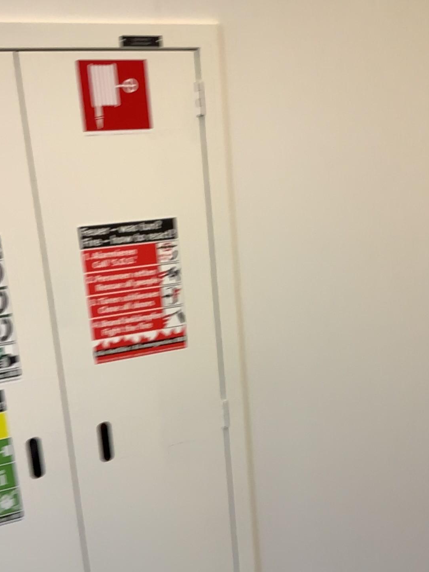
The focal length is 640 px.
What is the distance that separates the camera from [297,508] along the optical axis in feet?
5.14

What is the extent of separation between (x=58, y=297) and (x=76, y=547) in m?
0.55

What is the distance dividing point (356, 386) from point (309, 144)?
60 centimetres

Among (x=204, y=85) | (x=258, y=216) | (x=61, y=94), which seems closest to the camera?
(x=61, y=94)

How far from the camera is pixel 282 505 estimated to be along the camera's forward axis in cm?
155

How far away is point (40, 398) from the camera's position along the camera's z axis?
1.29 m

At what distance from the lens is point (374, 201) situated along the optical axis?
4.96 feet

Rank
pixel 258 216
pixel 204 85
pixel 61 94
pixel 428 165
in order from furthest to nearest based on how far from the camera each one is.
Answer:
1. pixel 428 165
2. pixel 258 216
3. pixel 204 85
4. pixel 61 94

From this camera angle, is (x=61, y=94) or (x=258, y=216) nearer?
(x=61, y=94)

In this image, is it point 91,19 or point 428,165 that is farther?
point 428,165

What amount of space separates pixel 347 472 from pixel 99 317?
77 cm

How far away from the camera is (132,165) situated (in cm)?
129

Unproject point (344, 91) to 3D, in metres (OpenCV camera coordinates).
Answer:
(0.29, -0.44, 1.44)

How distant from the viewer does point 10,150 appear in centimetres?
120

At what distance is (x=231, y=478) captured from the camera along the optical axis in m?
1.48

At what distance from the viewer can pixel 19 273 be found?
124 cm

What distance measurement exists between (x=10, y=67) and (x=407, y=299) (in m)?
1.04

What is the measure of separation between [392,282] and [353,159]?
12.5 inches

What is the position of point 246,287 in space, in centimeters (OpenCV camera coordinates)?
(7, 0, 143)

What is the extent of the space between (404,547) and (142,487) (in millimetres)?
801

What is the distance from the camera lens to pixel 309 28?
4.54 ft

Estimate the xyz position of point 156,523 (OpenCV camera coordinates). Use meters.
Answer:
(-0.13, 0.54, 1.42)

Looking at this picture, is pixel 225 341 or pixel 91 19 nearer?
pixel 91 19
